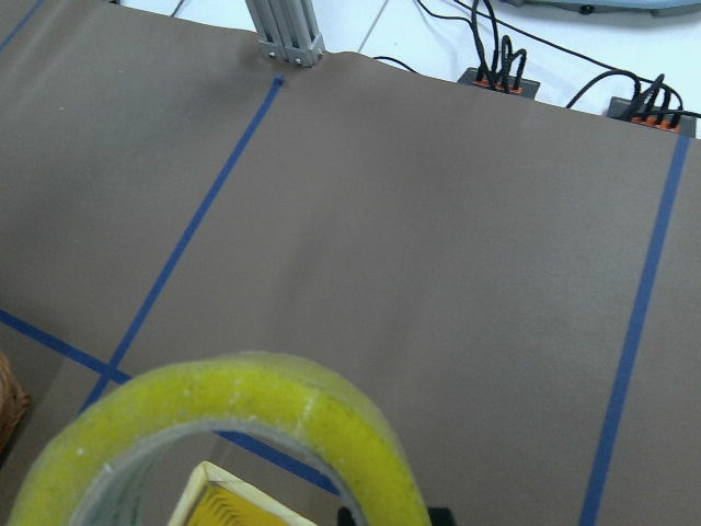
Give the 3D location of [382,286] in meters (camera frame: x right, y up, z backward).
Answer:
(0.028, -0.022, -0.443)

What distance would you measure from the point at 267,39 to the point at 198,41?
112 mm

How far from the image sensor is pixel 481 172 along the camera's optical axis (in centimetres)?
47.6

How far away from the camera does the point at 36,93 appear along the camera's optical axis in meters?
0.617

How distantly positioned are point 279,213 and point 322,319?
0.119 meters

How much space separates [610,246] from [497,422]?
0.587 feet

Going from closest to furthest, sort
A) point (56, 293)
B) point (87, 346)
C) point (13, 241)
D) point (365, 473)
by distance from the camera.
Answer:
point (365, 473)
point (87, 346)
point (56, 293)
point (13, 241)

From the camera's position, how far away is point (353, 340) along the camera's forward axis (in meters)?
0.427

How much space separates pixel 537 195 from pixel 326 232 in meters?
0.195

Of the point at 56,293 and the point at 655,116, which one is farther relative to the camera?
the point at 655,116

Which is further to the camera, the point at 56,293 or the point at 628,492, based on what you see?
the point at 56,293

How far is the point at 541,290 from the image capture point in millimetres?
421

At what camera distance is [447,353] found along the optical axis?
41.1 cm

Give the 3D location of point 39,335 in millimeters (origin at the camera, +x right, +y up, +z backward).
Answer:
(-292, -70, -473)

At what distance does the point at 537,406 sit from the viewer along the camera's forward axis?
0.384m

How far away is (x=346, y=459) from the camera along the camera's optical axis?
12.6cm

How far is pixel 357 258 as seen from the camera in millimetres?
458

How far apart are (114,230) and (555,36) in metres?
0.578

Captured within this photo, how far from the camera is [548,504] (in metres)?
0.356

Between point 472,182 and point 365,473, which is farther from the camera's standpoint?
point 472,182

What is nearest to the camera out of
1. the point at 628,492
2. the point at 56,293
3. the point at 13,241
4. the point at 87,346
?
the point at 628,492

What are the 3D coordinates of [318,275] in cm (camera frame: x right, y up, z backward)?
(-2.9, -1.3, -45.7)

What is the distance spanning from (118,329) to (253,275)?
0.435 ft
